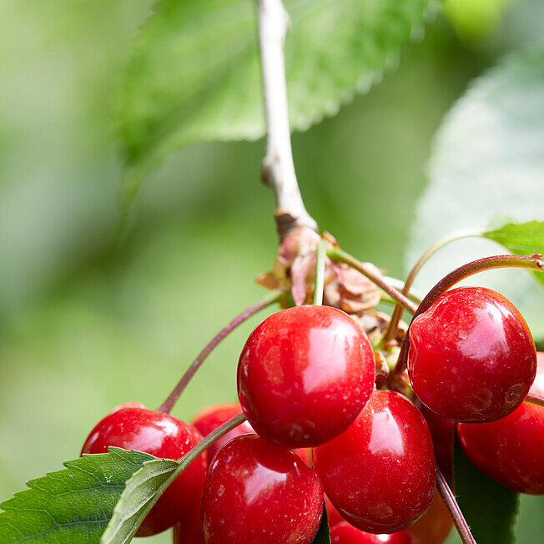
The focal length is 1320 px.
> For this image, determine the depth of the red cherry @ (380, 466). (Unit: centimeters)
20.3
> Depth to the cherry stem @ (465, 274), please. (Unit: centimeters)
20.8
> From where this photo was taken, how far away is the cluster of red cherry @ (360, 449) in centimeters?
20.5
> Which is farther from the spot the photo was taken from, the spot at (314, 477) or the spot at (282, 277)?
spot at (282, 277)
